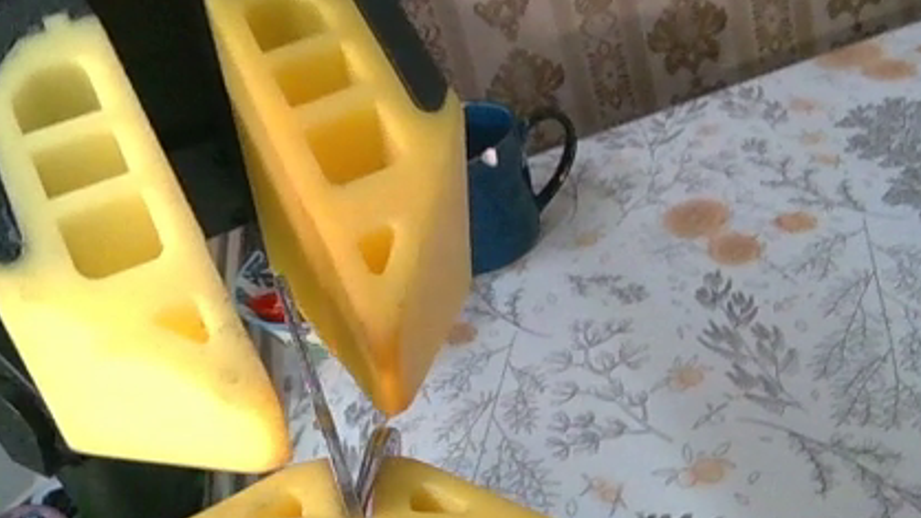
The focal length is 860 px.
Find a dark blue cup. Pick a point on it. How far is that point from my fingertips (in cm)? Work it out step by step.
Where the fingertips would meet: pixel (354, 508), depth ≈ 9.3 cm
Dark blue cup: pixel (505, 208), depth ≈ 52.9 cm
Ahead = object depth − fingertip depth = 52.9 − 9.3 = 43.6 cm
Right of the fingertips ≈ 9.8 cm
Down from the fingertips ≈ -1.8 cm
Total distance = √(ahead² + right² + down²) = √(43.6² + 9.8² + (-1.8)²) = 44.7 cm
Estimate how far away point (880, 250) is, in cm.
44.9
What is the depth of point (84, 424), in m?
0.101
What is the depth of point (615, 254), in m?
0.521
